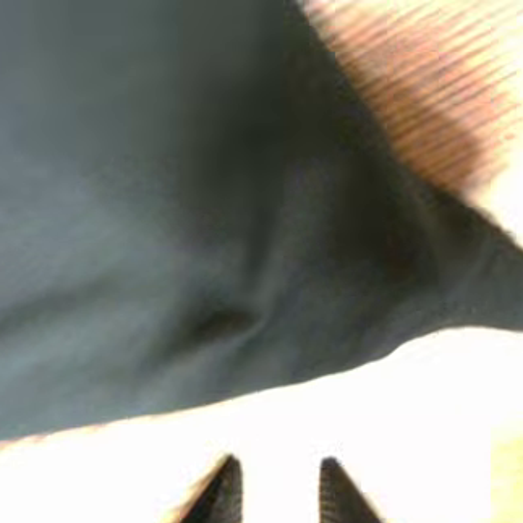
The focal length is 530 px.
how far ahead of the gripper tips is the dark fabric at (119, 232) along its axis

6.8 cm

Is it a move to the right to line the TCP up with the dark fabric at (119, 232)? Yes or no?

No

